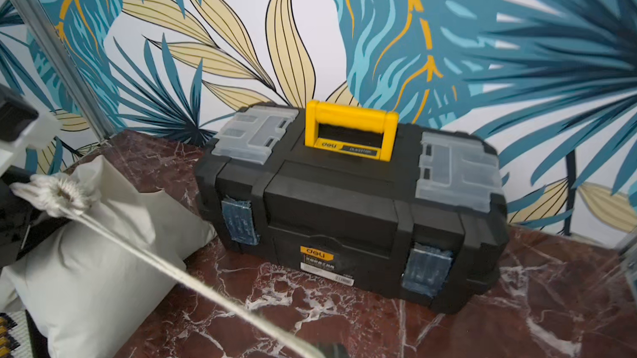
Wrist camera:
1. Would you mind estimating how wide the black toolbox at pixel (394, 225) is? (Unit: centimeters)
Approx. 23.9 cm.
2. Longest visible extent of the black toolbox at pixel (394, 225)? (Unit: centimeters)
Approx. 38.7 cm.
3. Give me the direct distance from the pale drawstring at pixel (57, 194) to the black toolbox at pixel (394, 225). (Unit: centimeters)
Approx. 33.8 cm.
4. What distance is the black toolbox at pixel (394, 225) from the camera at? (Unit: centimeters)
Approx. 32.7 cm.
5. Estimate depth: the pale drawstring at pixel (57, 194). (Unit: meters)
Approx. 0.269 m.
